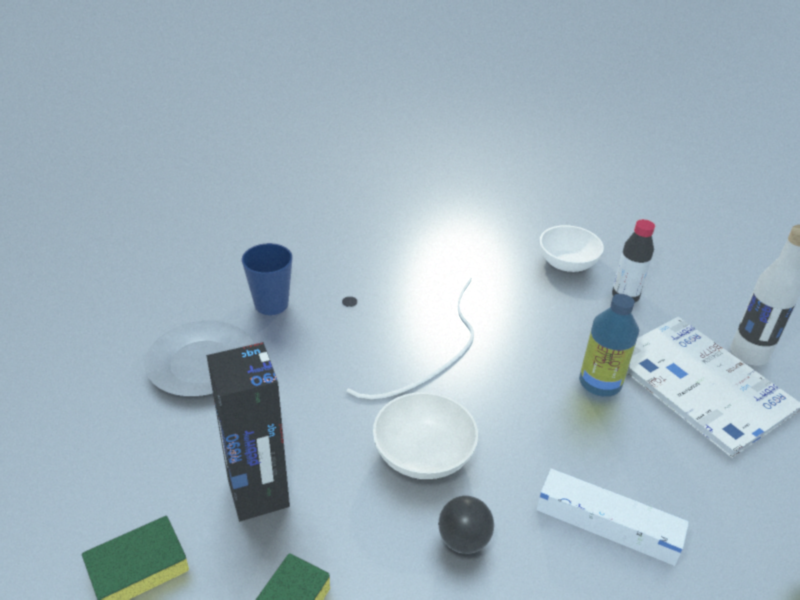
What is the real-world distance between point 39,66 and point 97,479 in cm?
133.0

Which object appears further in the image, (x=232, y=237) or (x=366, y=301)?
(x=232, y=237)

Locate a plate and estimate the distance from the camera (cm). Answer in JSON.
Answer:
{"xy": [187, 353], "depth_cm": 118.8}

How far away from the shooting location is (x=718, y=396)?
1143mm

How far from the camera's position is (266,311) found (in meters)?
1.261

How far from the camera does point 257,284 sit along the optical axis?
121.8 cm

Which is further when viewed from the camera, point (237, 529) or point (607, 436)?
point (607, 436)

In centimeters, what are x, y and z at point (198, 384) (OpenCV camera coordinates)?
(-29.0, 12.2, 113.7)

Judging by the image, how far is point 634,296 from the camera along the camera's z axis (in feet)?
4.300

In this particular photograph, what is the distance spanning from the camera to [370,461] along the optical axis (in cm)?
105.0

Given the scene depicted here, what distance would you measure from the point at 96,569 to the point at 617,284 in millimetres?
884

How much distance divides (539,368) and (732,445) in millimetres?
285

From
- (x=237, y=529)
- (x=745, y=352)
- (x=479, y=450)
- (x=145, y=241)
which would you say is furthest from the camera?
(x=145, y=241)

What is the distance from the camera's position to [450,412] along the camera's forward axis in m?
1.086

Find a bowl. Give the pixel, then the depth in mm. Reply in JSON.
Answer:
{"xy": [425, 435], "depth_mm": 1082}

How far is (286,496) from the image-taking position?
974 millimetres

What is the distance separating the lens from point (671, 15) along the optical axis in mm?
2361

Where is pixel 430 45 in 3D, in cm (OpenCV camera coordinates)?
(8.2, -68.5, 212.7)

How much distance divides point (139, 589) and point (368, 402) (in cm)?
39.0
